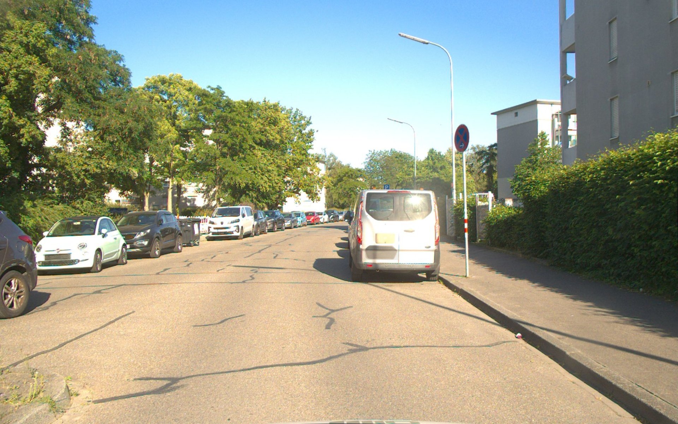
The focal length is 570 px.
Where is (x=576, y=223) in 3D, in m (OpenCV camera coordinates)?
(5.12, 0.31, 12.59)

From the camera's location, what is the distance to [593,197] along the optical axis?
1148cm

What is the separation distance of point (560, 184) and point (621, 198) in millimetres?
2804

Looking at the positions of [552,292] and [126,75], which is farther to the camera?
[126,75]

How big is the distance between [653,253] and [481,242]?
40.3 ft

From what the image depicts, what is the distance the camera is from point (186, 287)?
11.5m

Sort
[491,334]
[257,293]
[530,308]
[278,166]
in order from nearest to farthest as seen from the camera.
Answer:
1. [491,334]
2. [530,308]
3. [257,293]
4. [278,166]

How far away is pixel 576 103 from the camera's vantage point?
24501 millimetres

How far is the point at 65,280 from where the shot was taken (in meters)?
14.1

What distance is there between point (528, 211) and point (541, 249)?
1.06m

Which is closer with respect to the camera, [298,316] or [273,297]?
[298,316]

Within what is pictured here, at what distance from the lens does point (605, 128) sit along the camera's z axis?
21.6 meters

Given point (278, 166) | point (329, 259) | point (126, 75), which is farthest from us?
point (278, 166)

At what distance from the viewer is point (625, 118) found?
20.1 metres

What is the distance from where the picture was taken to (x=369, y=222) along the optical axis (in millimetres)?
12102

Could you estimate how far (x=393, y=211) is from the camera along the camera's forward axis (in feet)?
39.7

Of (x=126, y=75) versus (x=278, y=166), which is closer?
(x=126, y=75)

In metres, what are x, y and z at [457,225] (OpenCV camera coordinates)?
(4.91, 0.70, 24.76)

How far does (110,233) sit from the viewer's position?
658 inches

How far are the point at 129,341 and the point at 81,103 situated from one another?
21.6 metres

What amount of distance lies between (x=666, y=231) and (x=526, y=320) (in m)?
2.99

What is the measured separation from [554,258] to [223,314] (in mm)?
8717

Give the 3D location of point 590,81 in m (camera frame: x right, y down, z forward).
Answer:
(9.86, -4.87, 22.88)
